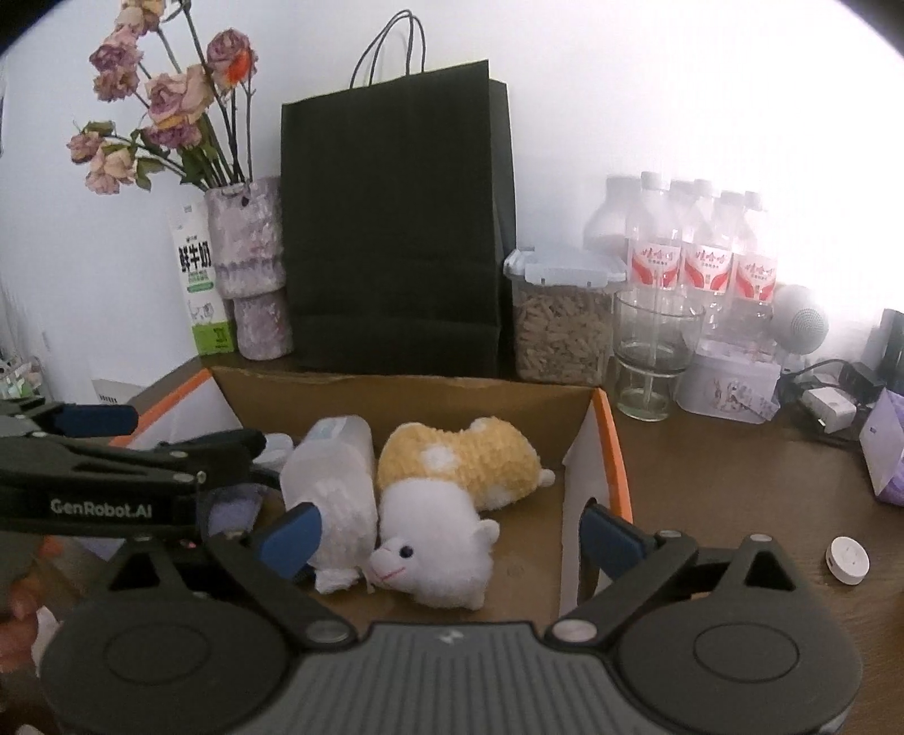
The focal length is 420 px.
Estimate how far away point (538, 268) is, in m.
0.368
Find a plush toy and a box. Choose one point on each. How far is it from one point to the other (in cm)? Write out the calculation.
Plush toy: at (434, 552), depth ≈ 19.4 cm
Box: at (538, 575), depth ≈ 22.6 cm
Difference in the image plane ≈ 6.4 cm
Depth difference = 22.6 - 19.4 = 3.2 cm
Straight-line distance = √(difference in the image plane² + depth difference²) = √(6.4² + 3.2²) = 7.2 cm
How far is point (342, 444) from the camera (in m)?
0.215
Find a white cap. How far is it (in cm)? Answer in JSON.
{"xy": [651, 180], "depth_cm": 35.6}
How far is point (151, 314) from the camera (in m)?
0.719
